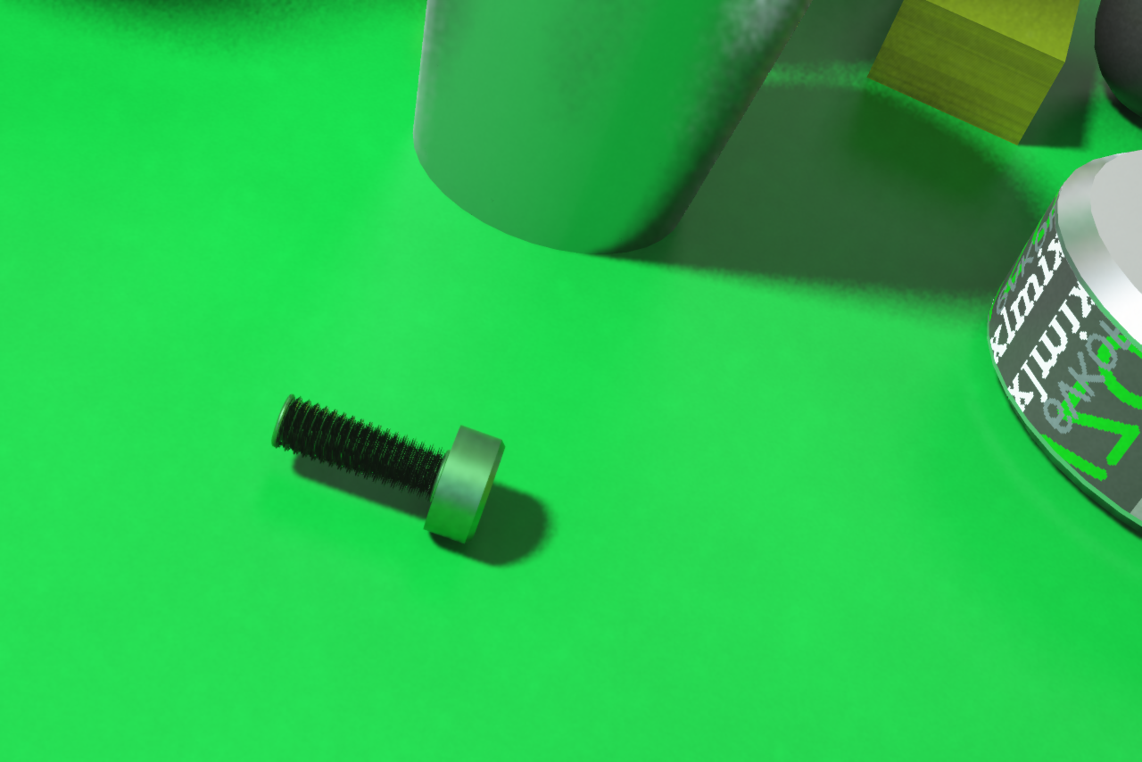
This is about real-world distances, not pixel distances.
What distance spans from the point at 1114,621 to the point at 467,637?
0.11m

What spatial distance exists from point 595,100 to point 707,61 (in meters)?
0.02

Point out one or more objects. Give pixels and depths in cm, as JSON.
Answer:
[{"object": "bolt", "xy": [374, 453], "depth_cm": 20.7}]

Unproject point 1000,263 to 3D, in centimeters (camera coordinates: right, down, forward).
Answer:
(8.7, -2.4, 31.0)

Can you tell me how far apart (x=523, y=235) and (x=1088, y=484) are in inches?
4.12

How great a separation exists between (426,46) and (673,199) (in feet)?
0.17

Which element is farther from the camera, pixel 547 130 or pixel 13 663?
pixel 547 130

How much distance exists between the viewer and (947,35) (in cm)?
34.1

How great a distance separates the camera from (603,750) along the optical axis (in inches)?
7.65

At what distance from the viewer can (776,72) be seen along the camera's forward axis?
0.34 meters

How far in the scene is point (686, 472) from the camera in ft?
0.78

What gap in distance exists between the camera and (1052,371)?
0.26 metres

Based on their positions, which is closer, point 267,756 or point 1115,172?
point 267,756

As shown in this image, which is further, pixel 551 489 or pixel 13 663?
pixel 551 489

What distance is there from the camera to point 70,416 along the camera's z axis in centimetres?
21.0

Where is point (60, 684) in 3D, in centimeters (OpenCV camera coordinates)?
(-6.0, 3.5, 17.9)

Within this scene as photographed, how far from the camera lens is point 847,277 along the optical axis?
0.952ft

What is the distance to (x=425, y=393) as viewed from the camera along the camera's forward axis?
23.3 centimetres
